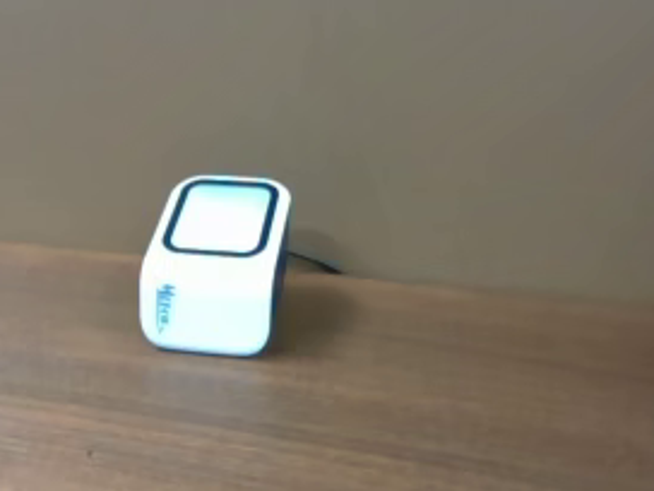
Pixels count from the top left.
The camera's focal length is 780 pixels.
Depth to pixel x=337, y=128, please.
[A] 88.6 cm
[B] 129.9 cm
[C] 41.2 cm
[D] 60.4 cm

[D]

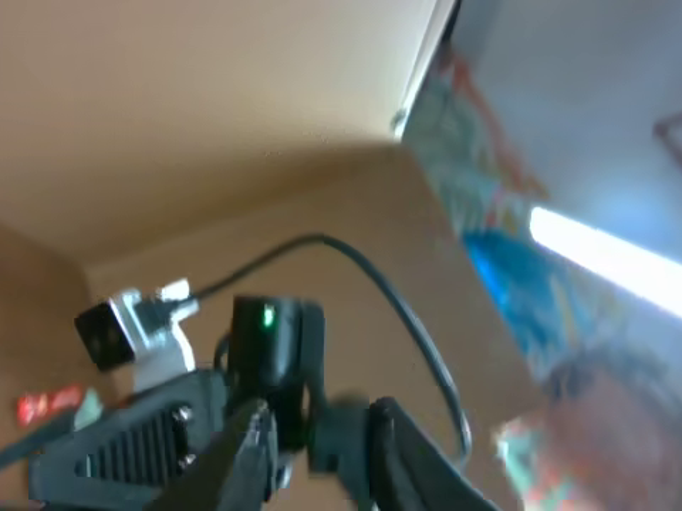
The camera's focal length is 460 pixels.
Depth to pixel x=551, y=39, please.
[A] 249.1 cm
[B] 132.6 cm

[A]

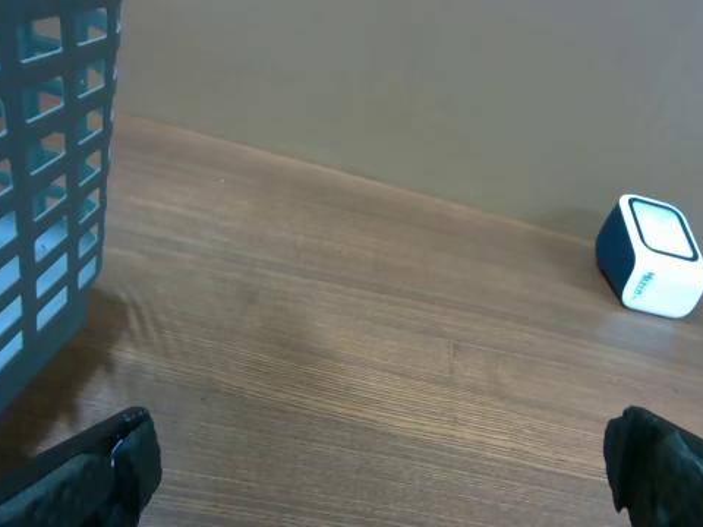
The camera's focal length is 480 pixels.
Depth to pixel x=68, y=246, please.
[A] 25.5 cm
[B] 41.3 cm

[A]

